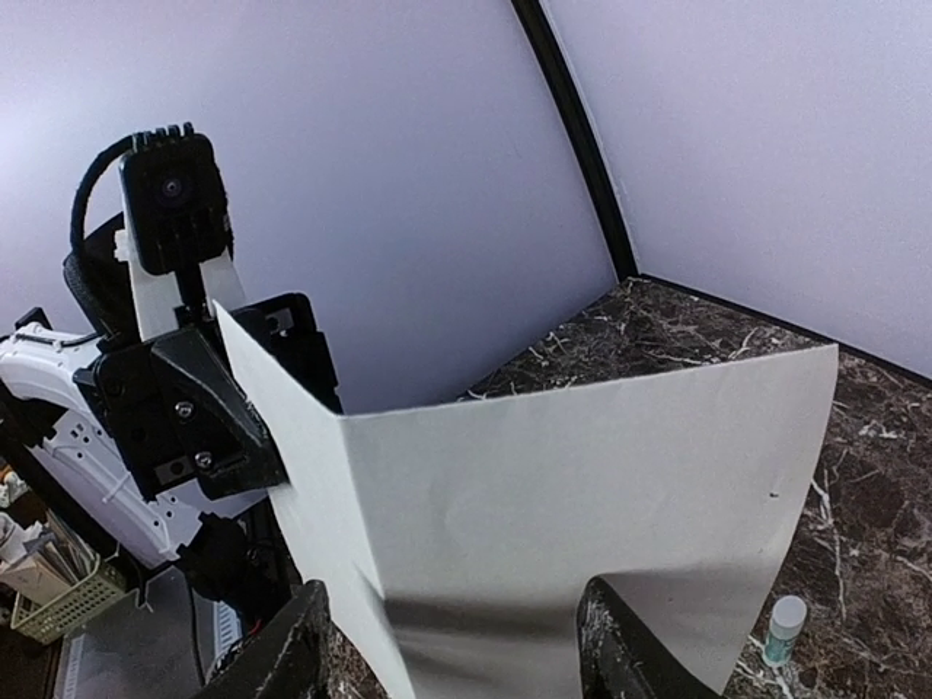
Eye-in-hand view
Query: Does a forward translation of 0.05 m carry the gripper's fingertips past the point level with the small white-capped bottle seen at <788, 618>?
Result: No.
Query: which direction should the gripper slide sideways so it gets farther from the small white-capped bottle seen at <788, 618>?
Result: Left.
